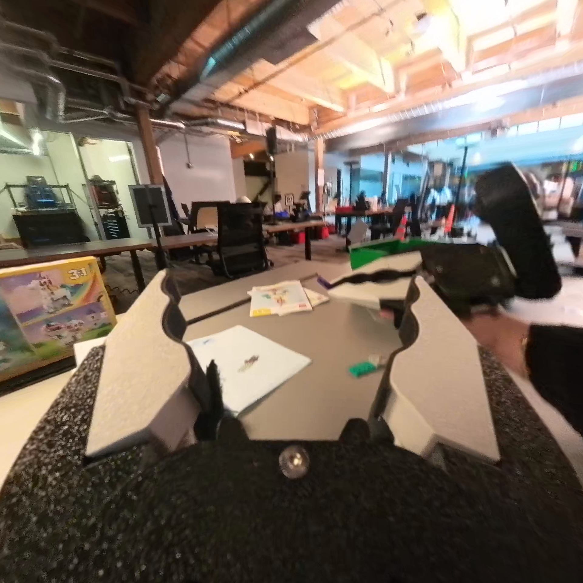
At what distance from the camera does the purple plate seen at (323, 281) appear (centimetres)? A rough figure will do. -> 28 centimetres.
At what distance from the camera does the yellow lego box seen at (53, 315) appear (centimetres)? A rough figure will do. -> 35 centimetres.
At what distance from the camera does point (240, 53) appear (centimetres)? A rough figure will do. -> 281 centimetres.
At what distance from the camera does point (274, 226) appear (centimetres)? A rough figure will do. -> 318 centimetres.
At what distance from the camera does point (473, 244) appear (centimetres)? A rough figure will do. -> 24 centimetres.
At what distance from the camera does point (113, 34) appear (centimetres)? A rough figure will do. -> 340 centimetres.
